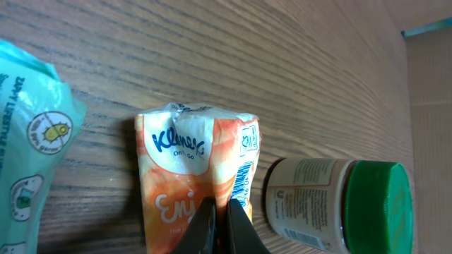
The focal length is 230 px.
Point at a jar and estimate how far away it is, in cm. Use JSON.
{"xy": [340, 203], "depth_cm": 13.8}
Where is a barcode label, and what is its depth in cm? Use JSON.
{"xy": [306, 239], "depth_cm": 15.7}
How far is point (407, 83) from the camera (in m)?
0.630
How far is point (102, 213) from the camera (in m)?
0.105
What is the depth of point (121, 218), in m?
0.111
